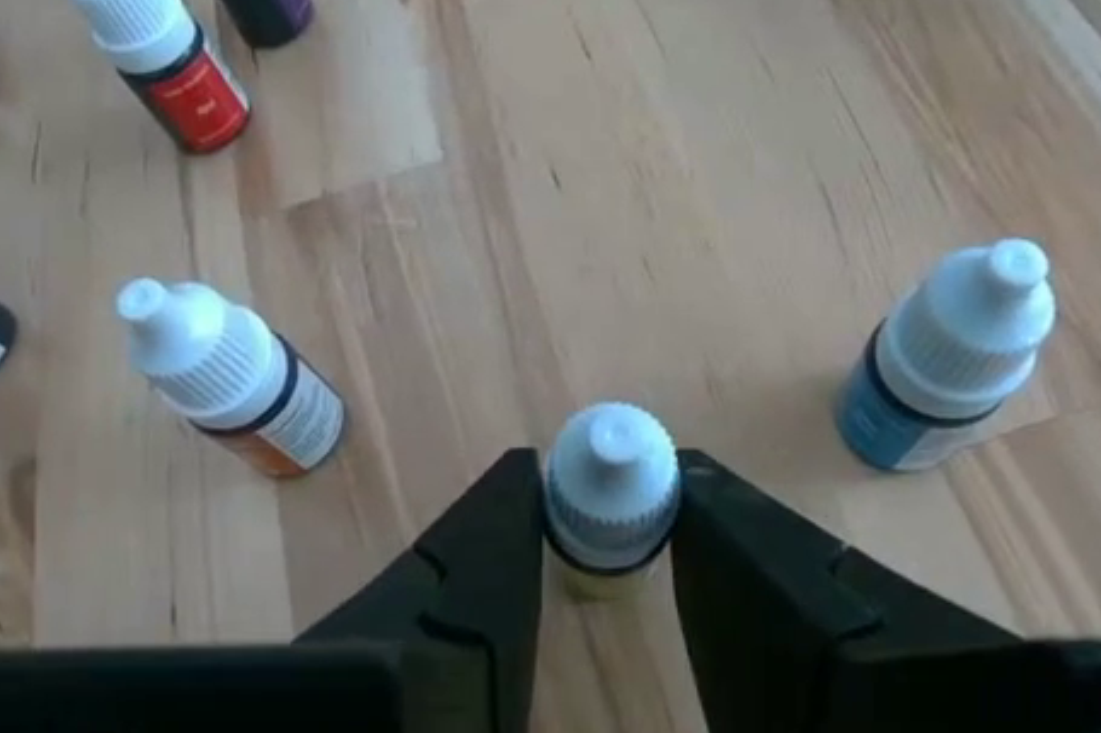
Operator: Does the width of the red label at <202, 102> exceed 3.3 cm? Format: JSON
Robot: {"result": false}
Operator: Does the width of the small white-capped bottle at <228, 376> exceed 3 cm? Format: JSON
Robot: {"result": false}
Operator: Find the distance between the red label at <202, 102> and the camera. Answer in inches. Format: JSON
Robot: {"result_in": 6.3}
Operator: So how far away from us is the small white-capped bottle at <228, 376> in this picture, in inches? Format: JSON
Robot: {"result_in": 4.2}
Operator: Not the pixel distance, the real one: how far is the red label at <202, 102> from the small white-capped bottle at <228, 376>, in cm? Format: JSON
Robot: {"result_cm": 8.0}
